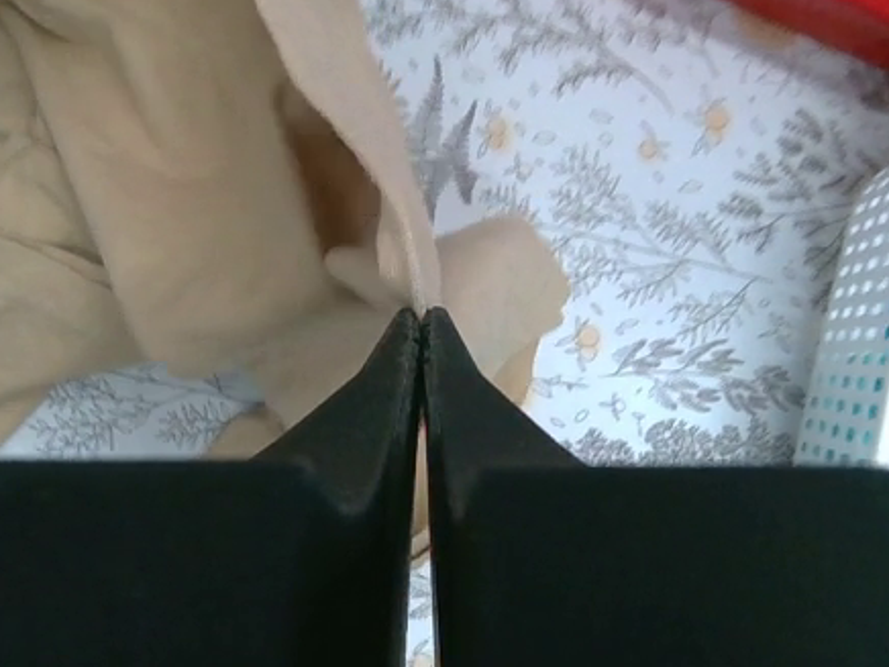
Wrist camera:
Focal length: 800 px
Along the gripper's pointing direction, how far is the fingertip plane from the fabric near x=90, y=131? ~0.144 metres
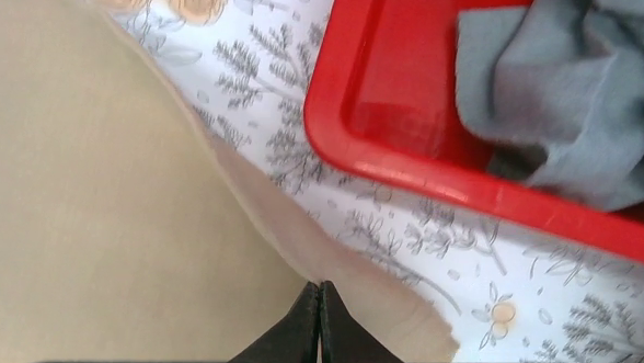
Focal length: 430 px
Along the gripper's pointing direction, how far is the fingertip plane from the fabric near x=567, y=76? ~0.081 metres
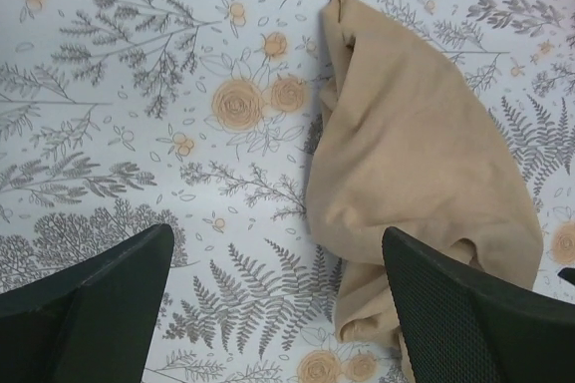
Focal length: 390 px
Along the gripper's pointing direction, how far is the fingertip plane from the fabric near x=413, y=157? ~0.119 metres
